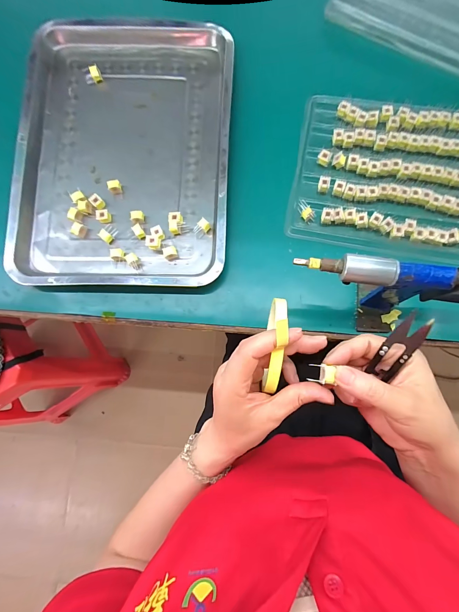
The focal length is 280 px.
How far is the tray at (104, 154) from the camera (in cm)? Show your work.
Endpoints: (117, 20), (117, 285)
True span ≈ 36.9 cm
Span in the image = 285 - 20 = 265 px
Distance = focal length * true span / span in the image = 280 * 36.9 / 265 = 39.0 cm
